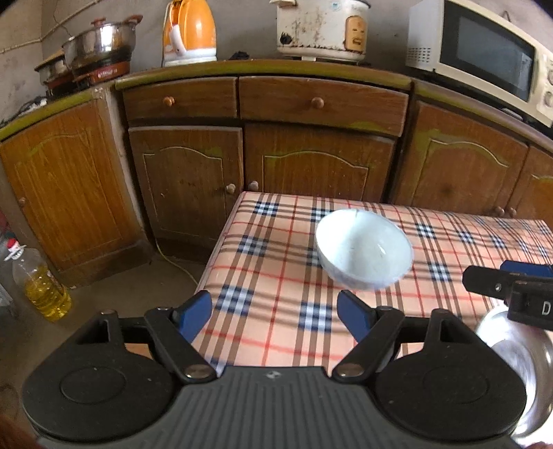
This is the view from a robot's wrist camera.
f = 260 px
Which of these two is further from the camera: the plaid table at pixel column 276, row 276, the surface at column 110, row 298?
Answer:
That would be the surface at column 110, row 298.
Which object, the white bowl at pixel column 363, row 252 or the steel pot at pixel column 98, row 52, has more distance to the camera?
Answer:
The more distant is the steel pot.
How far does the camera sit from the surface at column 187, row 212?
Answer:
About 79.2cm.
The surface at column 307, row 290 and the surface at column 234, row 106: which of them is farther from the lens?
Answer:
The surface at column 234, row 106 lies farther out.
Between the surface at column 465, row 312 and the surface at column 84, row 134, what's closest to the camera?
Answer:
Going with the surface at column 465, row 312.
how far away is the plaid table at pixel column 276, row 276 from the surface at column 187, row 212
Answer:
approx 54.4cm
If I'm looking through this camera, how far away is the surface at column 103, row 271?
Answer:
The depth is 85.1cm.
